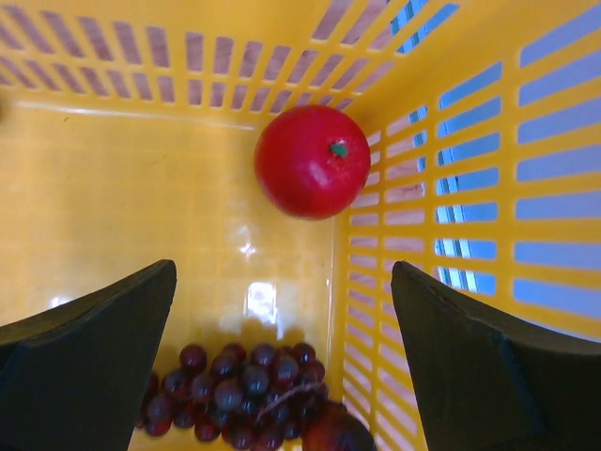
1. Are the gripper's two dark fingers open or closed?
The gripper's fingers are open, with a wide gap between them.
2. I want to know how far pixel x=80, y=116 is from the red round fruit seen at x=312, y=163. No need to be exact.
17cm.
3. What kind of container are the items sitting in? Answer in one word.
Basket
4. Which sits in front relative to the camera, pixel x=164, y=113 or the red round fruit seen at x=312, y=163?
The red round fruit seen at x=312, y=163.
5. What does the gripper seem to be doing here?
It seems to be reaching in to pick up or place pieces of fruit.
